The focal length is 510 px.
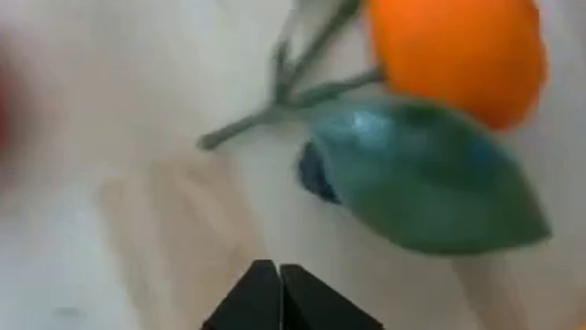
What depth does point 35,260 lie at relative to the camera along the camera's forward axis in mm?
148

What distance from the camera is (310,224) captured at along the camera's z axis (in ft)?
0.452

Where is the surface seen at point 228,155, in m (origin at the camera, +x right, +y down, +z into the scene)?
(-0.018, -0.003, 0.142)

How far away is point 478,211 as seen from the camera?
0.102 metres

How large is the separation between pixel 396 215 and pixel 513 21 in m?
0.042

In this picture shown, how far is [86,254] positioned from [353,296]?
7.9 cm

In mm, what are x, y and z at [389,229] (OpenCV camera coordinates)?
(19, 13, 105)

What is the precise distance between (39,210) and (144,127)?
43 mm

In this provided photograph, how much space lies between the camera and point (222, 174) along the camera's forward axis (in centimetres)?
14.2

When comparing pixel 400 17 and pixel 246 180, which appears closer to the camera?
pixel 400 17

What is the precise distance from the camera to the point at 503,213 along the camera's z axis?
10.3 cm

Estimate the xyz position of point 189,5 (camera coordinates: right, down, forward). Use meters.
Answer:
(-0.030, -0.046, 0.147)

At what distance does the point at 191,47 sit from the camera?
14.6 cm

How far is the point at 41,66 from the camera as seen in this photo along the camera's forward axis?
0.499ft

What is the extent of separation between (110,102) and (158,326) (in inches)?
2.68

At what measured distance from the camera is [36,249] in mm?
148

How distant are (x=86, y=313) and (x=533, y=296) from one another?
12.3 cm

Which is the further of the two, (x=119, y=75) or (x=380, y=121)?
(x=119, y=75)

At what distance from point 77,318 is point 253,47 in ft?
0.315

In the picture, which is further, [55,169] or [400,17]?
[55,169]

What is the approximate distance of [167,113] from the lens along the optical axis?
14.6 cm
